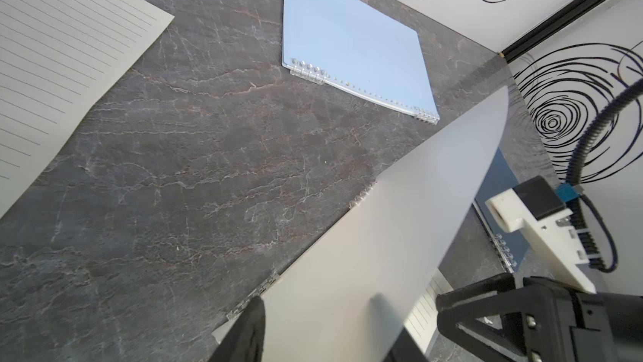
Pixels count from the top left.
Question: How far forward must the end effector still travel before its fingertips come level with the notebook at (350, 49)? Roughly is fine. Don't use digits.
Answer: thirty-three centimetres

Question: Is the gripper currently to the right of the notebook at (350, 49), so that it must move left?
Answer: no

